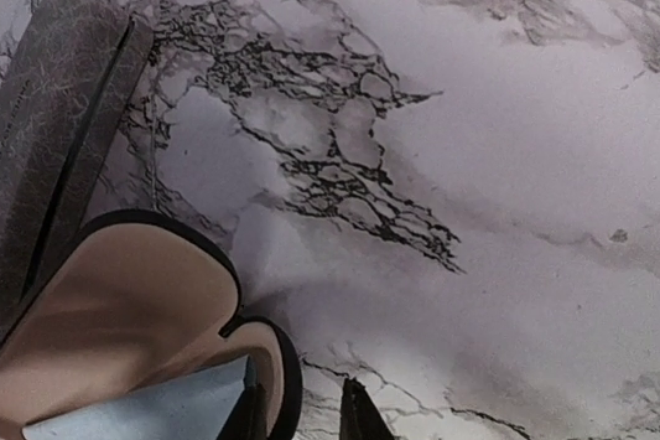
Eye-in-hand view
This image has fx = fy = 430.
> what sideways move puts the gripper in line with the blue cloth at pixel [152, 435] in mm?
53 to the left
> Give the fingertip-relative position of the grey case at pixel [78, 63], gripper frame. (Unit: mm)
89 to the left, then 66 up, then 97 forward
> camera image wise should i go up or down to be aiming at the blue cloth
down
> Distance from the jaw tips to the blue cloth along the approach axis in mm? Number only.
17
